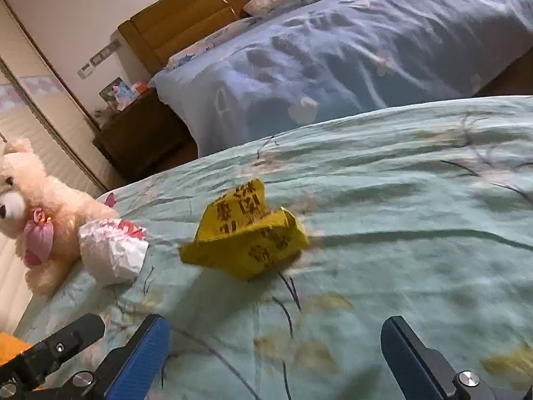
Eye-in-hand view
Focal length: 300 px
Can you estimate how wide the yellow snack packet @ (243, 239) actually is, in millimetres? 56
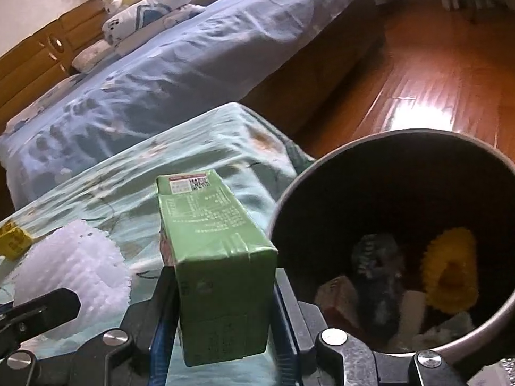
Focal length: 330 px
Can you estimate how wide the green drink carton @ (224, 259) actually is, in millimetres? 31
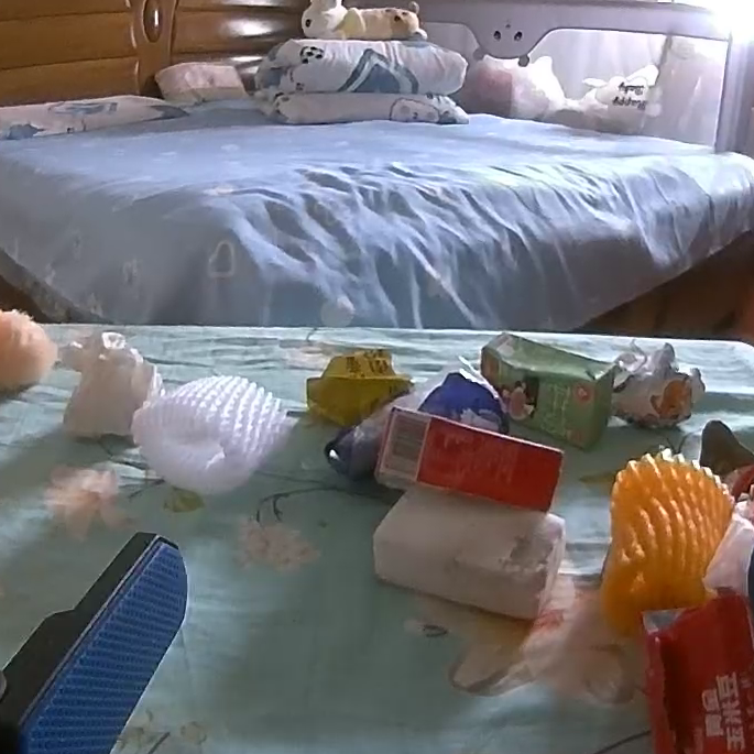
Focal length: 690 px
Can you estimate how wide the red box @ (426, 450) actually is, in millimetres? 36
